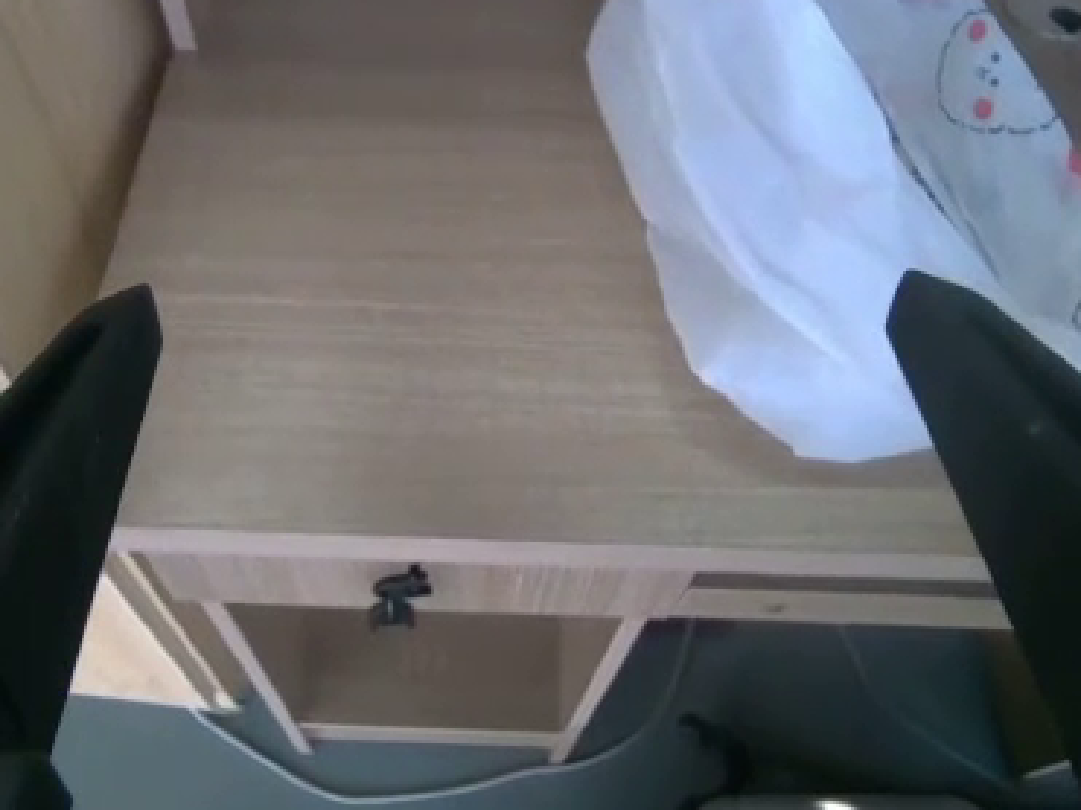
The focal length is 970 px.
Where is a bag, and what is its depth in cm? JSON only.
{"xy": [840, 158], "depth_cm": 43.3}
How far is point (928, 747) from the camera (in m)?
1.050
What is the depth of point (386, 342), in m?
0.491
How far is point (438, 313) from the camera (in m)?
0.501
